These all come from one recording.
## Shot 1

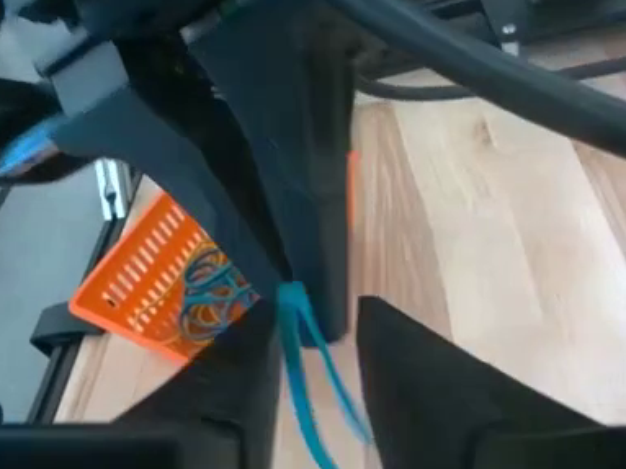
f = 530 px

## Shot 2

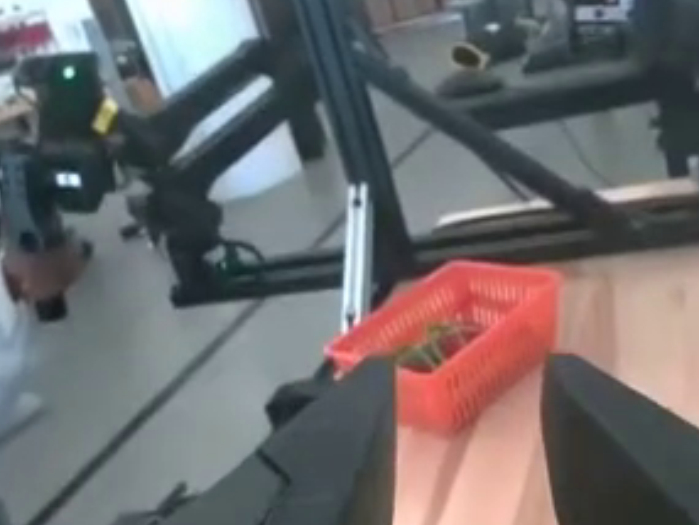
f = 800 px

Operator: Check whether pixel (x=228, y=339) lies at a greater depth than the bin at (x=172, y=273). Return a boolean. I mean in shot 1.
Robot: False
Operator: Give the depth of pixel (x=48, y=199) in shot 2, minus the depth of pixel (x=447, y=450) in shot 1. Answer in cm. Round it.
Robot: 58
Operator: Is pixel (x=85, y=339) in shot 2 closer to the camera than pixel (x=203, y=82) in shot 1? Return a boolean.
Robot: False
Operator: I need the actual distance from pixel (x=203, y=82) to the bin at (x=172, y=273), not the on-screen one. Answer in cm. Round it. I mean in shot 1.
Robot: 22
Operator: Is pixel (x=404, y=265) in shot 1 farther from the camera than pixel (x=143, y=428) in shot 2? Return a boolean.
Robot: False
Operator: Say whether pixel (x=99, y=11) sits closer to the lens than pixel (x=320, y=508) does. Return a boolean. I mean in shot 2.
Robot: False
